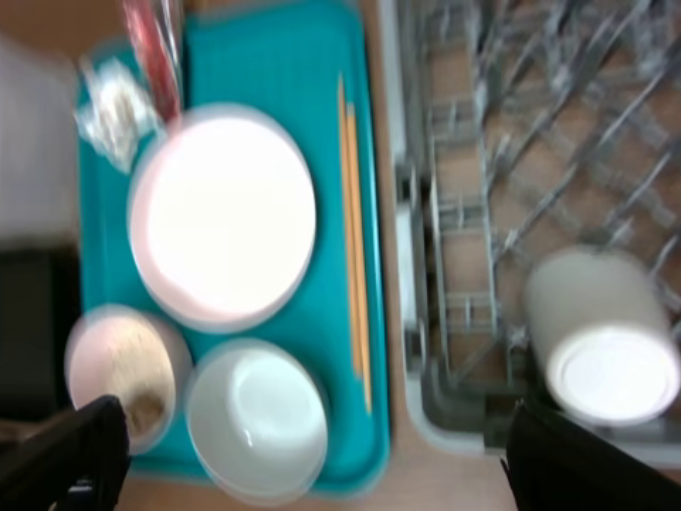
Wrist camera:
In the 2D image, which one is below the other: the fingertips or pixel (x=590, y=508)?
pixel (x=590, y=508)
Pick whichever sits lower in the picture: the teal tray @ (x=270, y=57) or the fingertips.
the fingertips
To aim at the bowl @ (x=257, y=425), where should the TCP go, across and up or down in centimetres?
left by 5.2 centimetres; down by 23.2 centimetres
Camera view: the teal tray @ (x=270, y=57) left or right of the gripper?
left
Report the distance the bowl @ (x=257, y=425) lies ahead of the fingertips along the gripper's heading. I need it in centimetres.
roughly 23.1 centimetres
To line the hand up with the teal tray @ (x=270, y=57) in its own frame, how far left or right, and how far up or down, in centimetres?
left by 4.2 centimetres; up by 6.1 centimetres
